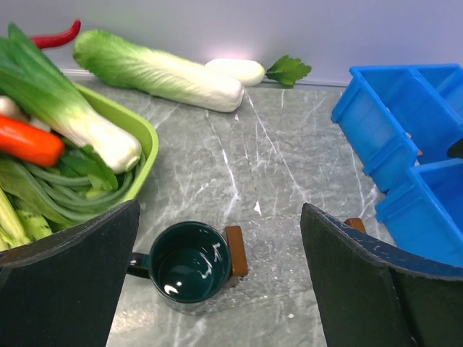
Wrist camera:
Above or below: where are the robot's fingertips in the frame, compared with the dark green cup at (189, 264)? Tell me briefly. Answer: In the frame, the robot's fingertips are above the dark green cup at (189, 264).
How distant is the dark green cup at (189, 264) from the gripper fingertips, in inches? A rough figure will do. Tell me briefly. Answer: 10 inches from the fingertips.
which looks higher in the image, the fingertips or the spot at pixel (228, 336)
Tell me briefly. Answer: In the image, the fingertips appear higher than the spot at pixel (228, 336).
